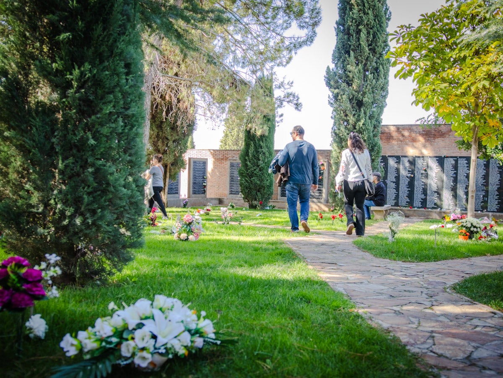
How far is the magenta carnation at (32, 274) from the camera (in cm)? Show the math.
Edges: (21, 275), (42, 274)
Real size: about 11.5 cm
Size in the image = sqrt((42 - 21)^2 + (275 - 274)^2) = 21 px
Focal length: about 370 px
Distance from the camera = focal length * real size / size in the image = 370 * 11.5 / 21 = 202.6 cm
